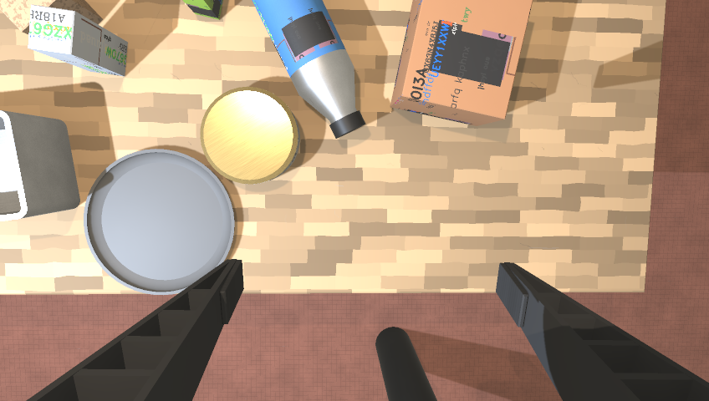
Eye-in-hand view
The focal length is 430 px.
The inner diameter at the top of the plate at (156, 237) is 0.132 m.
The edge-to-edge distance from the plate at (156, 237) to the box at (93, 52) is 0.070 m.
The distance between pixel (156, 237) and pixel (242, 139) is 0.132 m.
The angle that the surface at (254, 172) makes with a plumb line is 90°.
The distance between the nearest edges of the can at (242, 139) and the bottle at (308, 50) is 0.014 m.
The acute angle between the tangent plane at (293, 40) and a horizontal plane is 25°.
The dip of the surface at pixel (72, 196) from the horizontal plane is 90°.
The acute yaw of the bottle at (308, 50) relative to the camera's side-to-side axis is 64°.
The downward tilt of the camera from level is 84°.
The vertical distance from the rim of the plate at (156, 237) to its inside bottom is 0.007 m.
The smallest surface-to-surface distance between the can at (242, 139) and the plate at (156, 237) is 0.008 m.
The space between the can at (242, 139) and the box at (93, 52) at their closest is 0.088 m.
